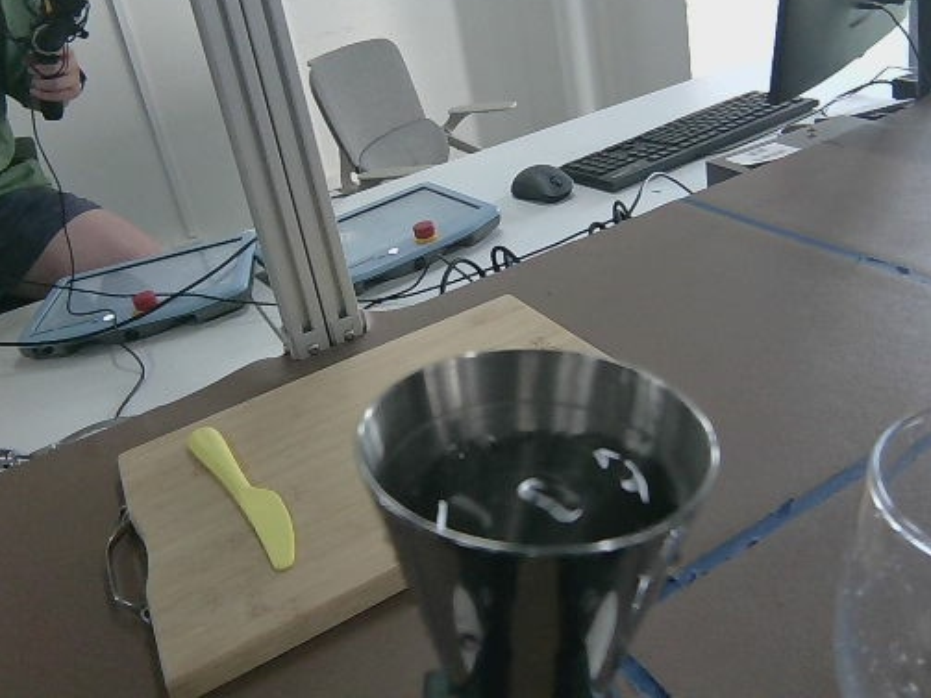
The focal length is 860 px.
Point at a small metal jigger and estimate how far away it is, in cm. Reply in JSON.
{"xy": [530, 578], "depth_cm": 17.3}
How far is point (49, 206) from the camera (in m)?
1.467
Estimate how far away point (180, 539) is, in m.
0.513
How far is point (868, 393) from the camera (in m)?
0.544
